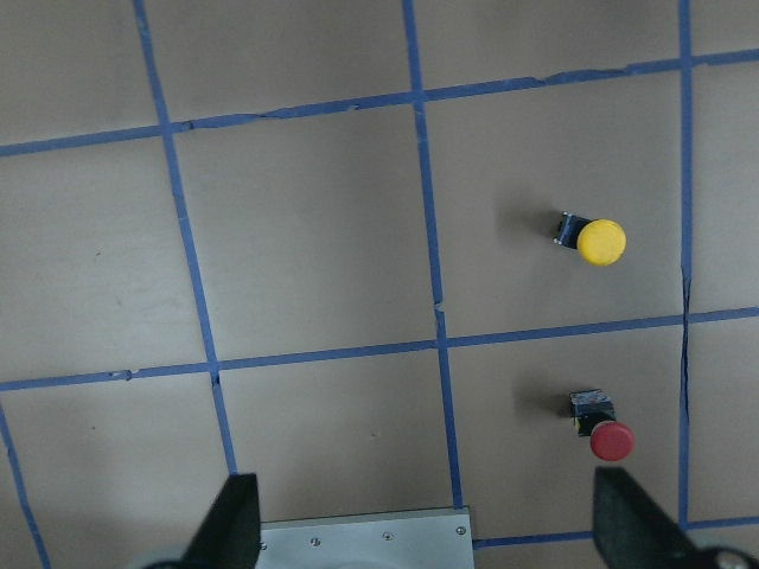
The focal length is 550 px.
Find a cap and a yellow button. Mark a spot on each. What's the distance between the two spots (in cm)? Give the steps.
Cap: pixel (612, 439), depth: about 49.5 cm
Yellow button: pixel (601, 242), depth: about 45.1 cm
Offset in the image plane: about 17.6 cm
Depth offset = 49.5 - 45.1 = 4.4 cm
Straight-line distance = sqrt(offset in the image plane^2 + depth offset^2) = sqrt(17.6^2 + 4.4^2) = 18.1 cm
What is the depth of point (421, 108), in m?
0.506
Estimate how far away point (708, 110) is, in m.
0.497
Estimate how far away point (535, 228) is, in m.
0.529
